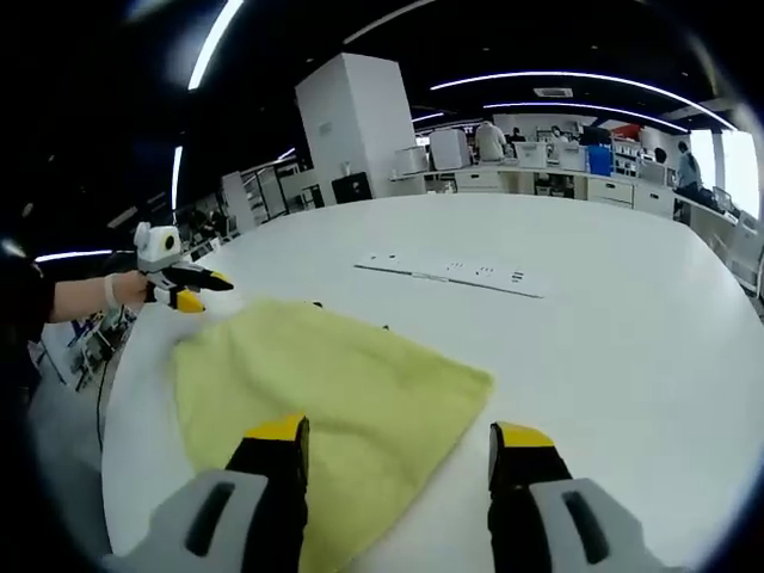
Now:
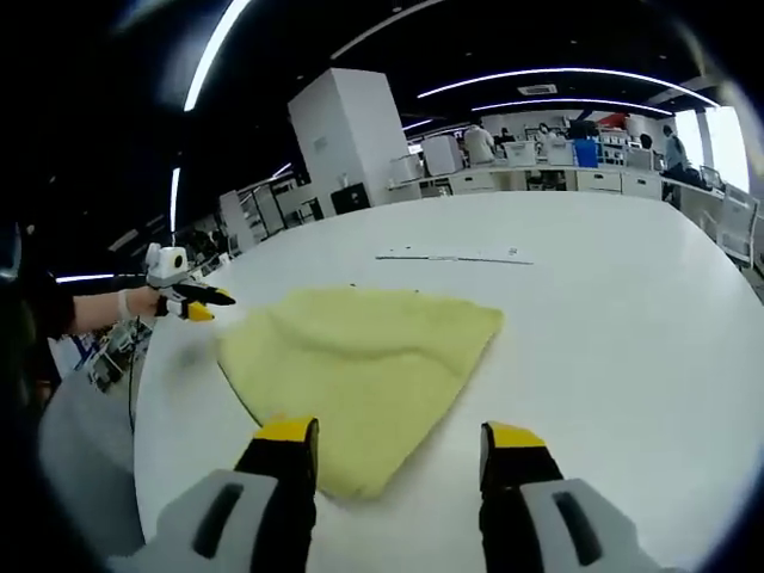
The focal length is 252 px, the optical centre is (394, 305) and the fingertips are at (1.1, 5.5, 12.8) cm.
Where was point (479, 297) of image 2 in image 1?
[467, 334]
